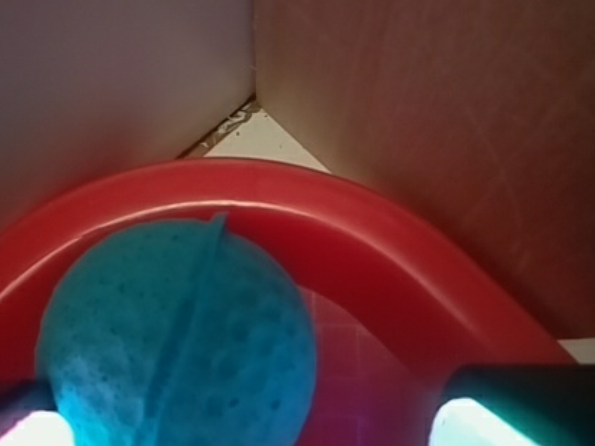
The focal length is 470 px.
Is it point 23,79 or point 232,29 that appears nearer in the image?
point 23,79

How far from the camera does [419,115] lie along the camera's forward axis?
69 millimetres

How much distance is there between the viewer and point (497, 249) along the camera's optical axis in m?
0.079

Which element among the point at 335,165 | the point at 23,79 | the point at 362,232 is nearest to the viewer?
the point at 23,79

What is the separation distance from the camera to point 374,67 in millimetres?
69

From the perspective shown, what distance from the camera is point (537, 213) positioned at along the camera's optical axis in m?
0.065

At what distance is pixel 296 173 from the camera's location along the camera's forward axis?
0.272ft

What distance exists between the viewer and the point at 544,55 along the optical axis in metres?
0.048

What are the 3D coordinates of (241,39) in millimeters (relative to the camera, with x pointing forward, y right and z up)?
(88, -10, 34)

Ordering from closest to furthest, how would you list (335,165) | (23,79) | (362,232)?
(23,79) < (362,232) < (335,165)

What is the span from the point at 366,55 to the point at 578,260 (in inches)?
1.56

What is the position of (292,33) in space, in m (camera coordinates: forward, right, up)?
(0.078, -0.001, 0.031)

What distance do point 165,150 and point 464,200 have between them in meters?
0.059

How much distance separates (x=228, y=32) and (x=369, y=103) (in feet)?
0.094

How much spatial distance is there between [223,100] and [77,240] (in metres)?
0.043

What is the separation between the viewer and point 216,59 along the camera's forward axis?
3.42 inches

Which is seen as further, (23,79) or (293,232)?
(293,232)

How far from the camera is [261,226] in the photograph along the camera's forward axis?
3.29 inches

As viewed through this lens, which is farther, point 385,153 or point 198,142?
point 198,142

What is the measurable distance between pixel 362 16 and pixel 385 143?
0.077ft

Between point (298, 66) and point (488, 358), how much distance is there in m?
0.058

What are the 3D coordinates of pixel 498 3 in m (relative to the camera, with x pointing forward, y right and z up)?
(0.047, 0.020, 0.021)

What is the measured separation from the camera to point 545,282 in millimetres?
74
